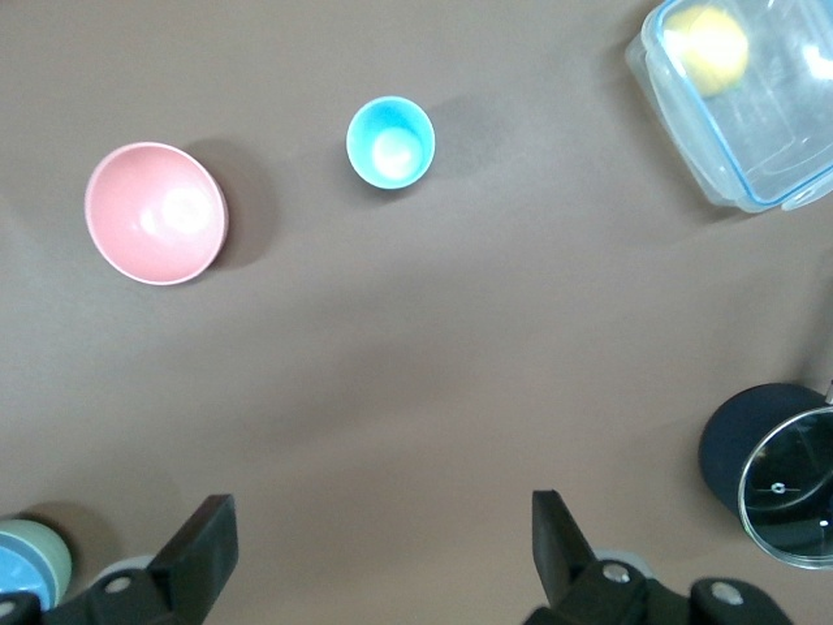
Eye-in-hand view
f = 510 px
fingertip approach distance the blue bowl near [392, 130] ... 37 centimeters
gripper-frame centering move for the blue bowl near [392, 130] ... left by 1 centimeter / up by 20 centimeters
